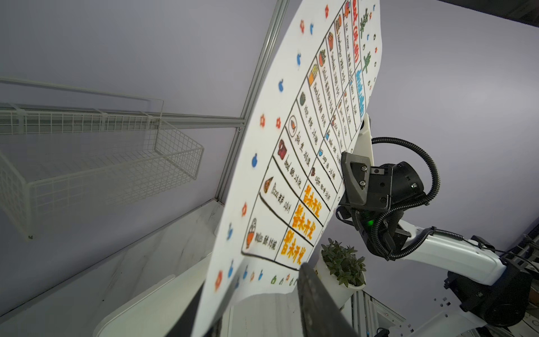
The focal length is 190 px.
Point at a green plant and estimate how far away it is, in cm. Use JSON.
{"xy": [345, 266], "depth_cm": 61.0}
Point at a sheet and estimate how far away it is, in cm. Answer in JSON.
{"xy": [287, 187], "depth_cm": 11.9}
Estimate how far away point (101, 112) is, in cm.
34.9
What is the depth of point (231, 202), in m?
0.068
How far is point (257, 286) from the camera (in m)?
0.123
